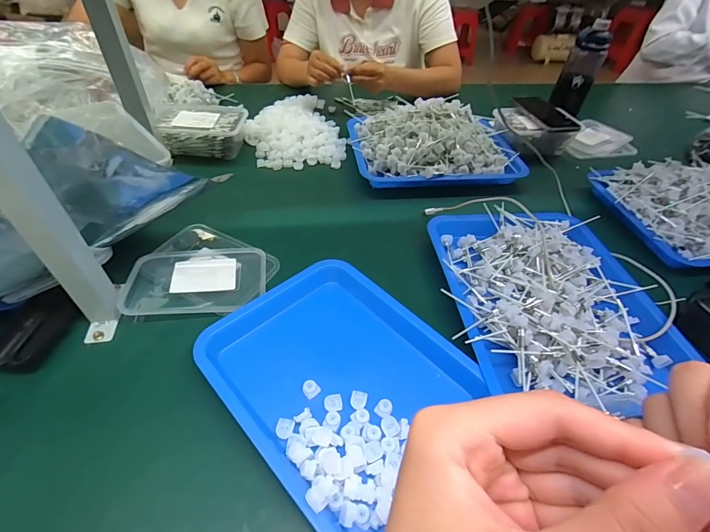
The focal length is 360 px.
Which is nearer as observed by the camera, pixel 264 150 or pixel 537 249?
pixel 537 249

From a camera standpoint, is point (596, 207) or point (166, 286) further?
point (596, 207)

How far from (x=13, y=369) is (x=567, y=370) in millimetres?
595

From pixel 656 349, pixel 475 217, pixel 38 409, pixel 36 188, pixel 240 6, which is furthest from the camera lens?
pixel 240 6

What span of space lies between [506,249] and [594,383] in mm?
211

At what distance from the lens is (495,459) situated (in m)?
0.120

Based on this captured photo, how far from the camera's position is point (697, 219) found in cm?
57.3

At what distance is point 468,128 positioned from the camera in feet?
2.237

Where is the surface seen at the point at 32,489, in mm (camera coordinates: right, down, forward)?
(-282, 195, 316)

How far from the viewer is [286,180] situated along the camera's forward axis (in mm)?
691

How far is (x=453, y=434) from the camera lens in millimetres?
122

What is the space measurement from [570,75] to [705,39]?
1.830 ft

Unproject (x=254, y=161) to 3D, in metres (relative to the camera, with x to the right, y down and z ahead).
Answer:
(-0.199, -0.208, 0.716)

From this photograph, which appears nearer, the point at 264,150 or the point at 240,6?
the point at 264,150

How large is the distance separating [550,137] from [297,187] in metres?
0.536

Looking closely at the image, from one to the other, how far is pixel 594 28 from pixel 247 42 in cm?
92.3

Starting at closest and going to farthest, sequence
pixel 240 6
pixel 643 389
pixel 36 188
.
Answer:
pixel 36 188, pixel 643 389, pixel 240 6

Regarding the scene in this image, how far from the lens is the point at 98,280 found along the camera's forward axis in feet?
1.348

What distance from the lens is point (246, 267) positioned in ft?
1.644

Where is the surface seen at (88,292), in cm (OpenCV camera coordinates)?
(-29.6, 3.0, 40.3)

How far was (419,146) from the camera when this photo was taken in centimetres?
66.6

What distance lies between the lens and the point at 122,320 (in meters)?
0.443

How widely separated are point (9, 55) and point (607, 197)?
1.015 m
